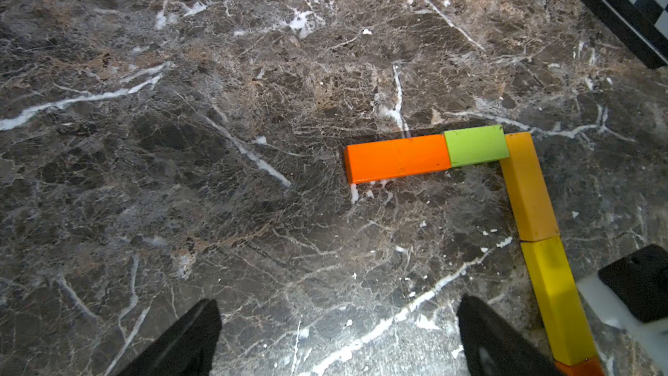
Q: how far ahead along the gripper direction is the yellow bar at pixel (566, 325)
Use inches. No need to be exact. Answer in JSON.
A: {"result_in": 3}
Q: Forward gap along the gripper's pointing direction between gripper tips and the green bar at pixel (475, 144), in inches? No need to be exact. Answer in JSON.
A: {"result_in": 6}
